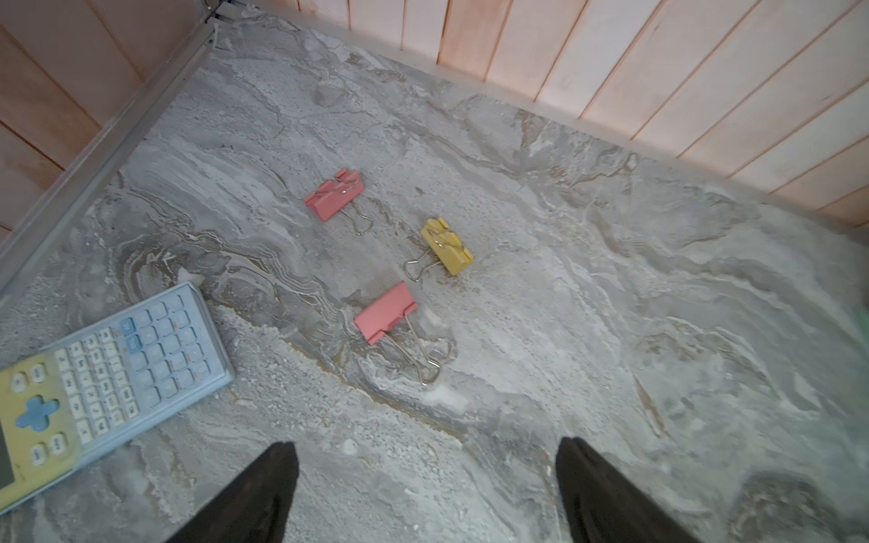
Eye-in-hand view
<question>Hit the calculator from its right side, as seen in the image: would it move toward the picture's middle?</question>
<answer>No</answer>
<question>If the two objects switched spots, which would shift right in the camera's view, the calculator or the yellow clip?</question>
<answer>The calculator</answer>
<question>If the photo is cropped starting at the upper edge, would the yellow clip be removed before the calculator?</question>
<answer>Yes</answer>
